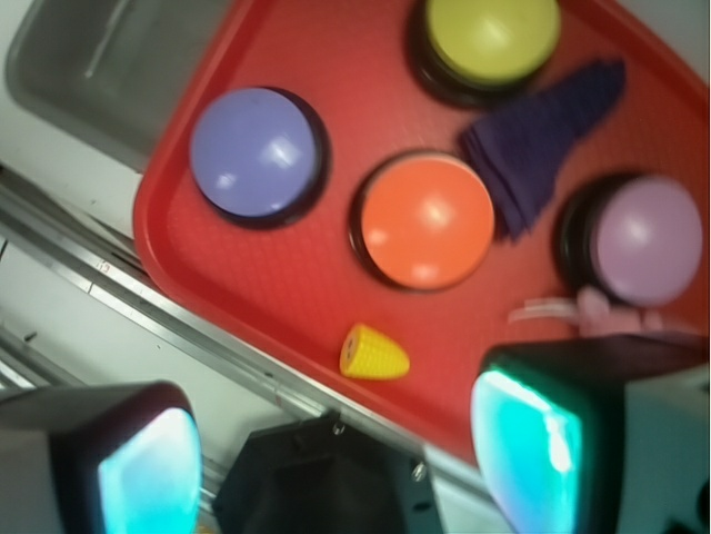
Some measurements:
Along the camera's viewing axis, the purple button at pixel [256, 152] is 0.20 meters out.
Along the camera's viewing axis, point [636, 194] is 0.18 meters out.
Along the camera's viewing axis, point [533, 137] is 0.20 meters out.
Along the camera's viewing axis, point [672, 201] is 0.18 meters out.
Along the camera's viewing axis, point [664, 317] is 0.21 meters out.
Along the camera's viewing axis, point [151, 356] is 0.25 meters out.
